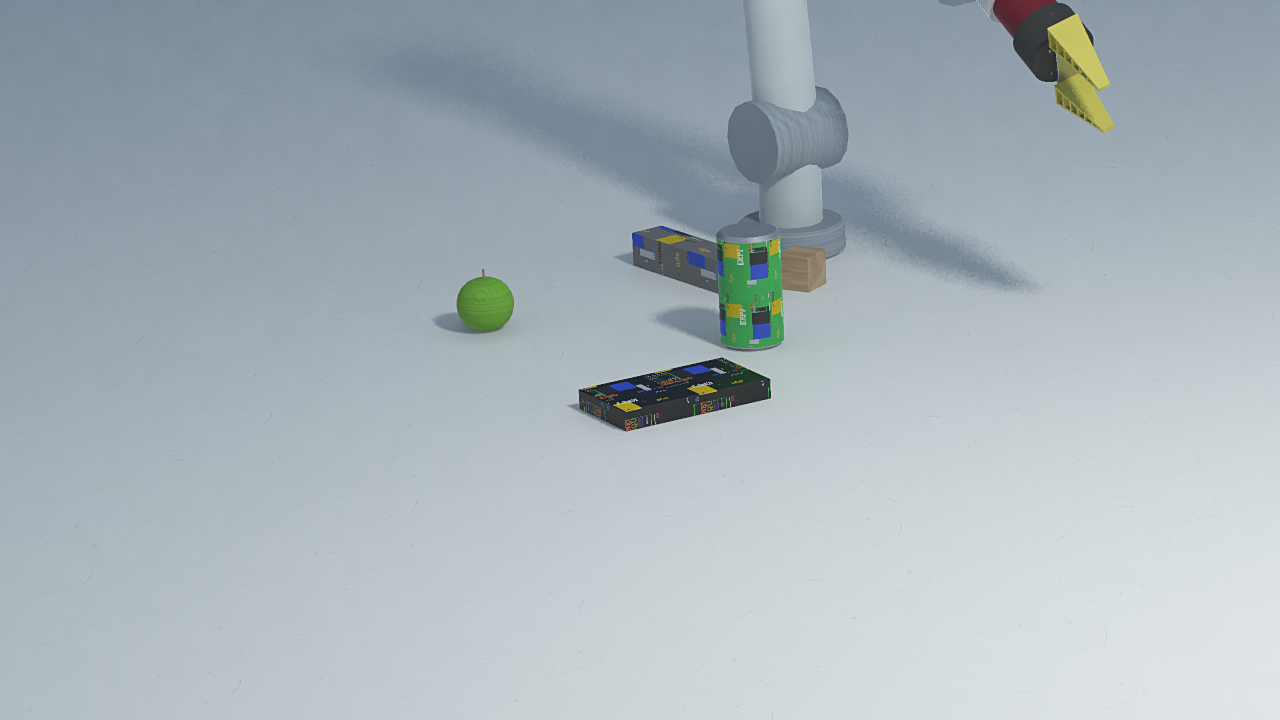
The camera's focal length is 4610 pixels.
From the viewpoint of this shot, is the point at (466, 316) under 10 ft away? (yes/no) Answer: No
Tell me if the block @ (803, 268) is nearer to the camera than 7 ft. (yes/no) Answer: No
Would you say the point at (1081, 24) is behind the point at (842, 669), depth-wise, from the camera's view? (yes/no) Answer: Yes
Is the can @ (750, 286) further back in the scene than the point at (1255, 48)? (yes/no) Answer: No
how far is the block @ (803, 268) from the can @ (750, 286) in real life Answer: ~0.7 ft
